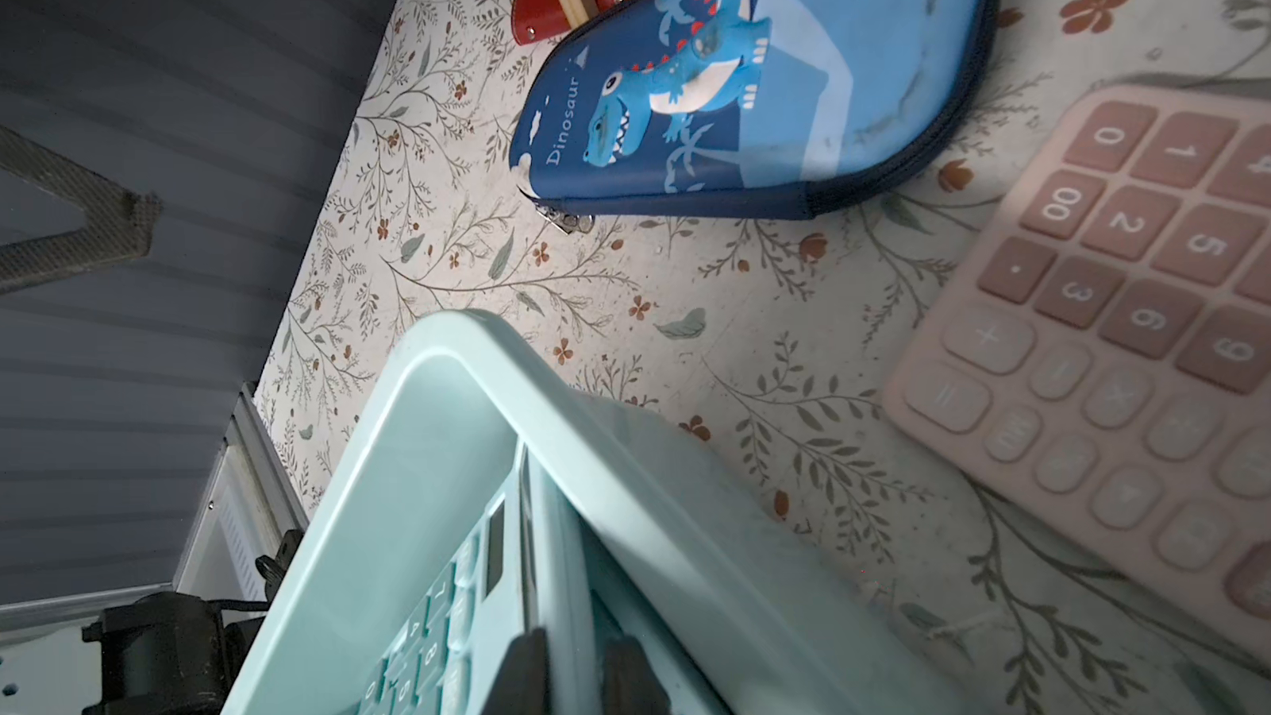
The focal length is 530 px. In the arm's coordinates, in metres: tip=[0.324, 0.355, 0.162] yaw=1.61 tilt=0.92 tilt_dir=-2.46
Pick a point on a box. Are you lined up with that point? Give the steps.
Box: pixel (419, 387)
Spot straight below the gripper: (823, 569)
Gap right in the picture ≈ -0.067 m
Gap up in the picture ≈ 0.055 m
Picture right, in the arm's axes = (cos(yaw), sin(yaw)) = (cos(1.61), sin(1.61)) = (-0.039, 0.999)
Picture up, in the arm's axes = (-sin(yaw), cos(yaw)) = (-0.999, -0.039)
Move = gap right × picture right + gap up × picture up = -0.067 × (-0.039, 0.999) + 0.055 × (-0.999, -0.039) = (-0.052, -0.069) m
Target = tip + move = (0.324, 0.355) + (-0.052, -0.069) = (0.272, 0.286) m
Length of the move = √((-0.052)² + (-0.069)²) = 0.086 m
Lined up (within 0.02 m)? 0.086 ≥ 0.02, so no
